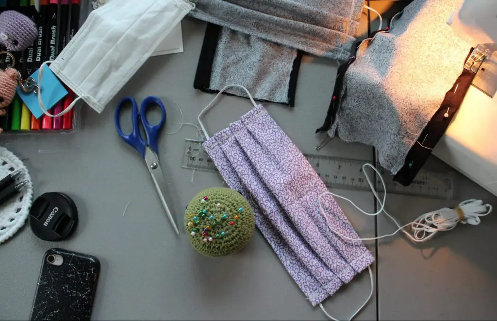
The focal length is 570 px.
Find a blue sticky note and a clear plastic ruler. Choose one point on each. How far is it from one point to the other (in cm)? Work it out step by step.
Blue sticky note: pixel (46, 92), depth ≈ 66.9 cm
Clear plastic ruler: pixel (342, 173), depth ≈ 66.0 cm
Gap across the image ≈ 35.7 cm
Depth gap = 66.9 - 66.0 = 0.9 cm
Total distance = sqrt(gap across the image^2 + depth gap^2) = sqrt(35.7^2 + 0.9^2) = 35.7 cm
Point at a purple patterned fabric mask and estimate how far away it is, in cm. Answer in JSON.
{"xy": [289, 204], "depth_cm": 63.3}
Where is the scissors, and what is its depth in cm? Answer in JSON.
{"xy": [148, 144], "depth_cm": 66.3}
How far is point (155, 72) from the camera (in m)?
0.695
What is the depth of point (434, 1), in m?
0.608
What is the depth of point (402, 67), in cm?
59.7
